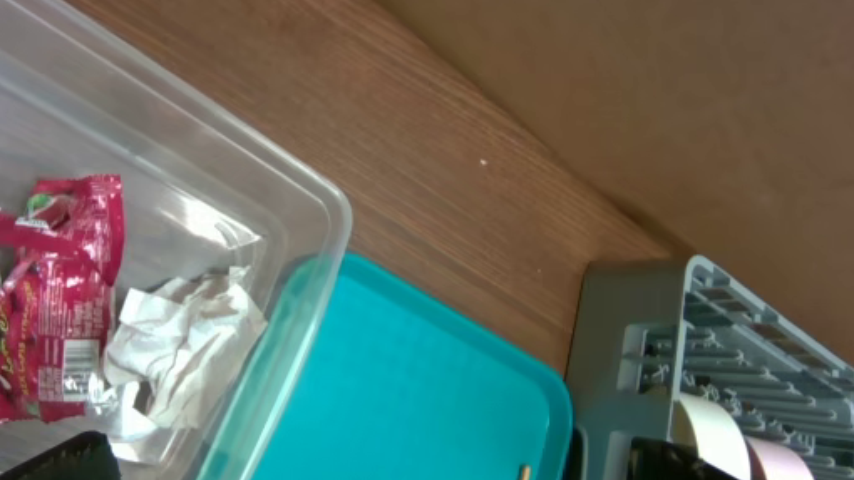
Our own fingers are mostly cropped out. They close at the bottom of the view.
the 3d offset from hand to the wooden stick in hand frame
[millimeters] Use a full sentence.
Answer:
Relative to the jaws and in their own frame, the wooden stick is 130 mm right, 292 mm down and 277 mm forward.
